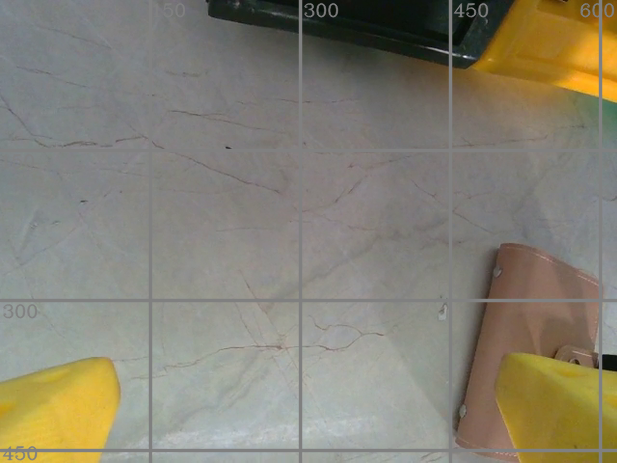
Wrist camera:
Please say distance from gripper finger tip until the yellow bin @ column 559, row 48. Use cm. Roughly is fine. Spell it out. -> Nineteen centimetres.
